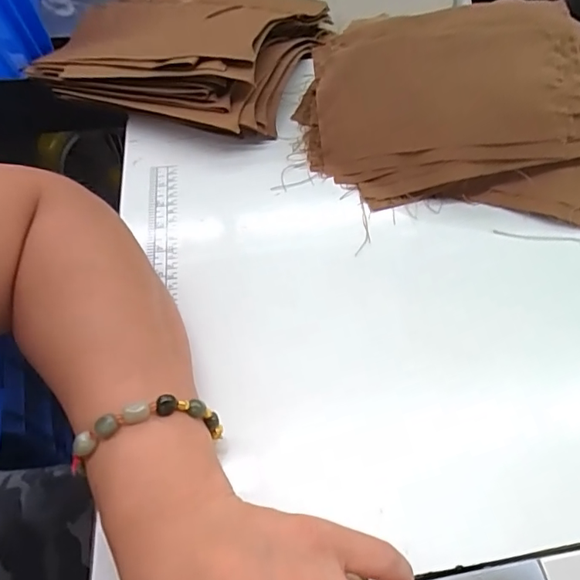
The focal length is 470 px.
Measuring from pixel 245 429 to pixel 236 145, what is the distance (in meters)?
0.293

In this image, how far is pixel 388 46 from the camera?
0.411 m

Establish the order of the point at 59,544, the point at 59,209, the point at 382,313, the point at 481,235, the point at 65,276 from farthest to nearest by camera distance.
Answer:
the point at 382,313 → the point at 481,235 → the point at 59,544 → the point at 59,209 → the point at 65,276

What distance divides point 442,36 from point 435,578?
40.5 centimetres

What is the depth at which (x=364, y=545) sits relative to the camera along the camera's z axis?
0.205 meters

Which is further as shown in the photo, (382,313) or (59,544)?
(382,313)

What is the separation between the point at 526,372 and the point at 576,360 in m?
0.046

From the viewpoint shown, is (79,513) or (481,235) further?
(481,235)

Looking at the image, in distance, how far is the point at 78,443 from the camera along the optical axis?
0.227 meters

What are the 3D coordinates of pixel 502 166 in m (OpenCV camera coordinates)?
(0.180, -0.105, 0.394)

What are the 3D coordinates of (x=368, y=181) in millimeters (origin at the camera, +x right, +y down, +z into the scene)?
(70, -95, 416)

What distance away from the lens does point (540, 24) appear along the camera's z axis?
0.392 m

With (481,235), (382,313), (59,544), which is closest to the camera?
(59,544)

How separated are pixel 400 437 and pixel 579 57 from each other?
1.272 ft

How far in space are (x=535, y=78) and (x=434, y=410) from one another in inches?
12.54

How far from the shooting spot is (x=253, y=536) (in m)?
0.205

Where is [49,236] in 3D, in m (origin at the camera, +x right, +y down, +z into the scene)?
(-0.135, -0.030, 0.274)

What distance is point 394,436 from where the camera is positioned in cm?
49.2

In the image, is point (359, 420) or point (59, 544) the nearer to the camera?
point (59, 544)

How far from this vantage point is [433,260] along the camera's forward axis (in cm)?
41.3

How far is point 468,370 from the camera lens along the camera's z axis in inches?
18.02

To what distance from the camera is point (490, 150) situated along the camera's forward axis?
38.9cm

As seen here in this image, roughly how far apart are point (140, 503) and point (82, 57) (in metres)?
0.427
